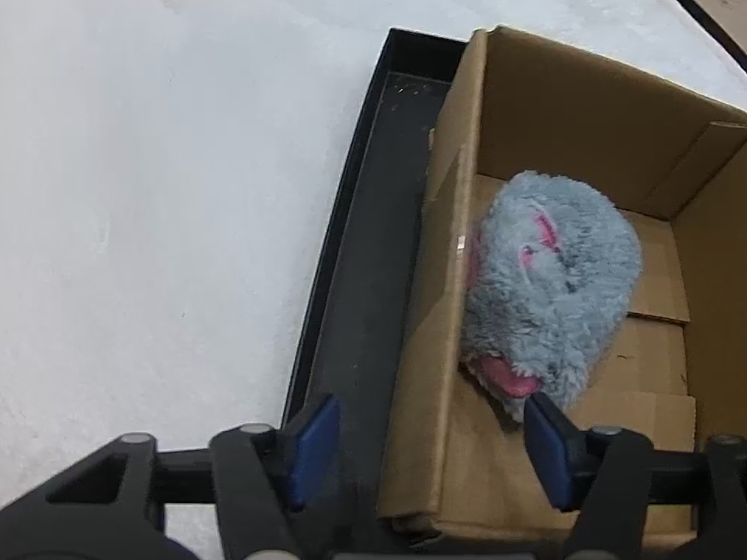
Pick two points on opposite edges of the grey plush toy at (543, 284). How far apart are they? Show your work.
Physical size ≈ 9.4 cm
Edges: (489, 391), (593, 189)
Size in the image = sqrt((593 - 489)^2 + (391 - 189)^2) = 227 px
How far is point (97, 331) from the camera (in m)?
0.225
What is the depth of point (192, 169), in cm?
27.9
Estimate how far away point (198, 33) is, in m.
0.332
